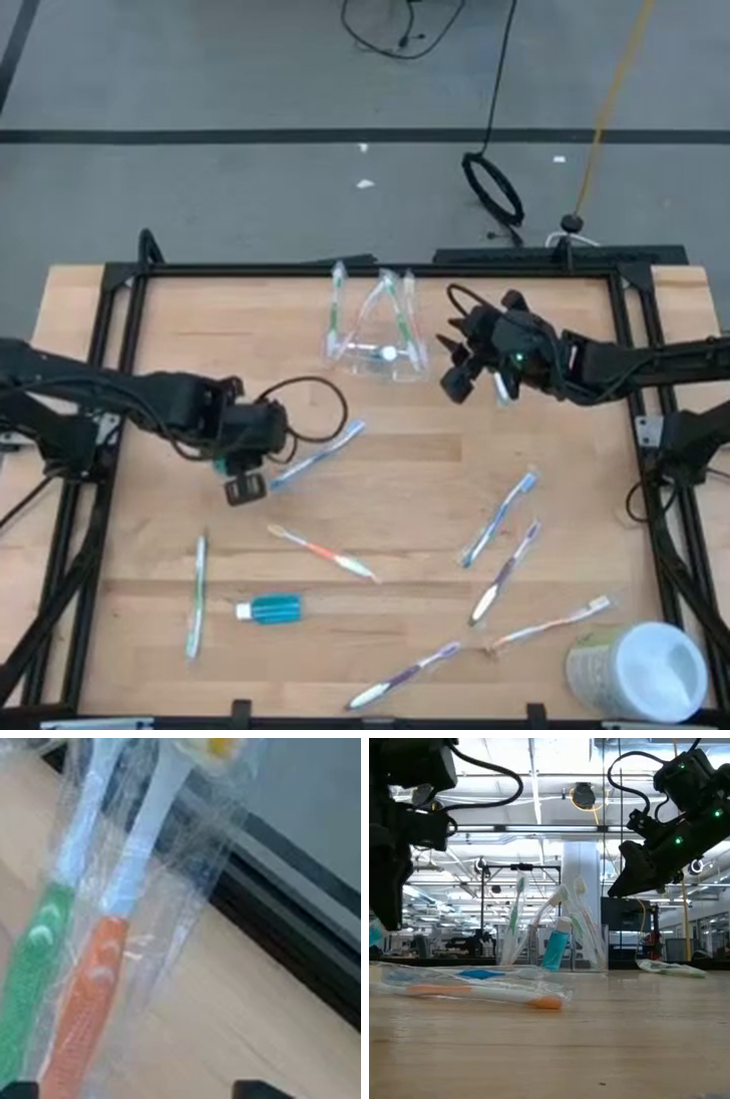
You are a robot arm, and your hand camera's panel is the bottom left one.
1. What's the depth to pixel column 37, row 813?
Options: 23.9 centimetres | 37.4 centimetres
37.4 centimetres
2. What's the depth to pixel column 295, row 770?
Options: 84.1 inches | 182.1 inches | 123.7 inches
84.1 inches
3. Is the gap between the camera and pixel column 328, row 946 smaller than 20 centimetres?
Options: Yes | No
No
